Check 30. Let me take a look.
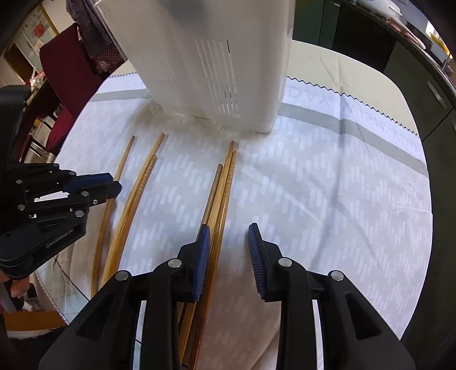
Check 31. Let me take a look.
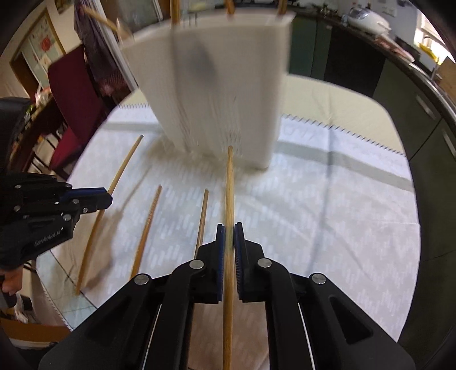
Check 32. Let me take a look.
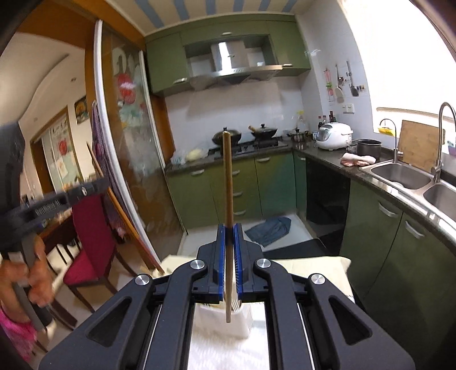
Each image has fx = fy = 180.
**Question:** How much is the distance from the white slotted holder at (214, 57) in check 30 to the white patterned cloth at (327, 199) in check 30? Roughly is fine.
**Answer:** 14 cm

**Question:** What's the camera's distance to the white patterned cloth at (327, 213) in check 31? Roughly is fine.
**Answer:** 16 cm

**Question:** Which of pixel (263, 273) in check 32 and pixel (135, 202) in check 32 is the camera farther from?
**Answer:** Pixel (135, 202) in check 32

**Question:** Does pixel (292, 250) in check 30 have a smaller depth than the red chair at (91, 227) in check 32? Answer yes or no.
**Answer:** Yes

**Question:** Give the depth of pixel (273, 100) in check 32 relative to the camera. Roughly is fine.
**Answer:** 195 cm

